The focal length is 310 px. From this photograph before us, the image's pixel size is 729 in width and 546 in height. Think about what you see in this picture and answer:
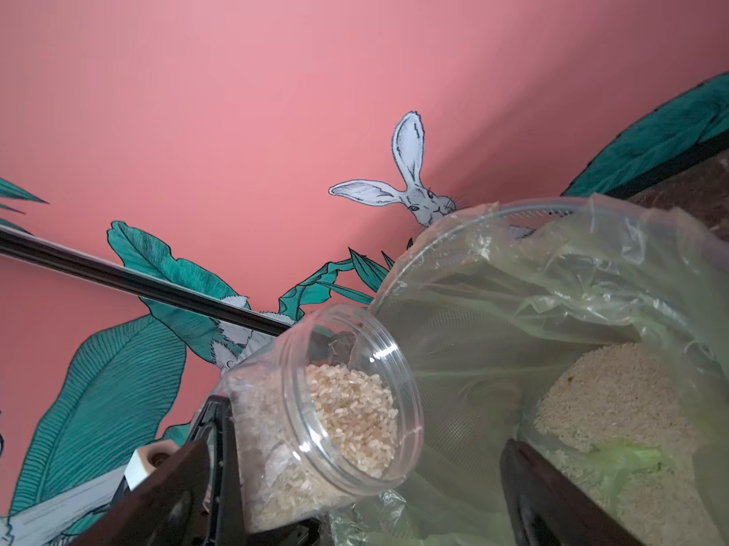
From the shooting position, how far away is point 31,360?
1.653ft

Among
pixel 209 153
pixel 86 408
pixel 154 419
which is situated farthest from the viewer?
pixel 154 419

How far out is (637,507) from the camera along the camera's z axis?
0.306 metres

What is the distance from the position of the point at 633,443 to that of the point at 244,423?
1.253ft

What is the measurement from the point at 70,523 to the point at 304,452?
62.2 cm

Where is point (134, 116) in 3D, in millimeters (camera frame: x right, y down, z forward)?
(-298, -188, 386)

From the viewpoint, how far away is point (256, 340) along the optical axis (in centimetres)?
79.6

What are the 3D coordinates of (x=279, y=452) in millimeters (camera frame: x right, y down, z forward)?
(-43, 85, 151)

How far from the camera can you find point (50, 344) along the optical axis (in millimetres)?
528

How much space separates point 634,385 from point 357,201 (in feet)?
1.320

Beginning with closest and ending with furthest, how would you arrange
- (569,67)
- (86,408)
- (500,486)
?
(500,486) < (569,67) < (86,408)

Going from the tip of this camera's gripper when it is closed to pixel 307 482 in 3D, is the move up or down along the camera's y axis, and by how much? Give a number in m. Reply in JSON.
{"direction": "down", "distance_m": 0.044}

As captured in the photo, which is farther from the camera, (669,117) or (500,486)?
(669,117)

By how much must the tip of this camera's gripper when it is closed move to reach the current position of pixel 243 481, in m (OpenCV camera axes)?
(-0.060, 0.048, 0.059)

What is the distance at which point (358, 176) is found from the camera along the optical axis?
1.494 feet

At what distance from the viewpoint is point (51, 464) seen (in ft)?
1.551

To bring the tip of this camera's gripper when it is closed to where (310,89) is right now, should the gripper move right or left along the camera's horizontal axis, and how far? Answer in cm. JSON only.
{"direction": "left", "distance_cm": 6.1}

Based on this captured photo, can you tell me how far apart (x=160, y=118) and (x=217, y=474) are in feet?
1.358

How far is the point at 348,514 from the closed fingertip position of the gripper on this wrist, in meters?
0.171

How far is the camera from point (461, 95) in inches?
14.45

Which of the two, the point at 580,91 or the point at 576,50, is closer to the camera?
the point at 576,50

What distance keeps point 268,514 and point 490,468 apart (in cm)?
27.5

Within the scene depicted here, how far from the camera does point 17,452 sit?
454 millimetres

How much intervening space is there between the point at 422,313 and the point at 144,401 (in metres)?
0.610

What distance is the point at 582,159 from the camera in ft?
1.405

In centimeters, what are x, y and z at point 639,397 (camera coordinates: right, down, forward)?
(28.6, 12.2, 32.9)

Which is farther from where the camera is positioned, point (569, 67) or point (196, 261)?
point (196, 261)
